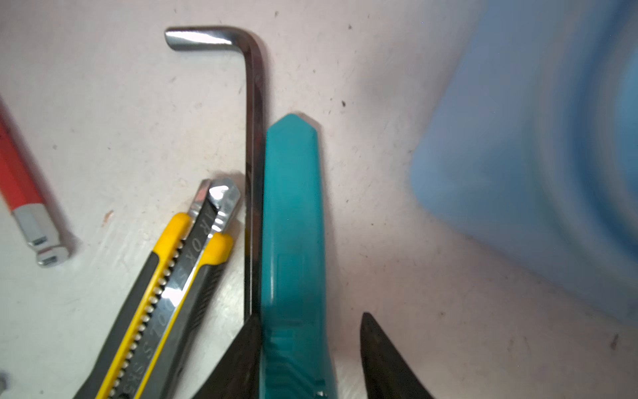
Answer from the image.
Prompt: If the column index for the yellow-and-black utility knife seen at (179, 283) were accidentally copied from the teal utility knife seen at (293, 224), would it be too small or too large, with columns numbered left to right?
Response: Too large

Prompt: If the teal utility knife seen at (293, 224) tows the yellow-and-black utility knife seen at (179, 283) behind it, which way is the pair heading in the image, left or right?
Response: Right

Prompt: If this image were a map with north pointing down, which of the dark hex key seen at (253, 138) or the teal utility knife seen at (293, 224) would lie further north?
Response: The teal utility knife

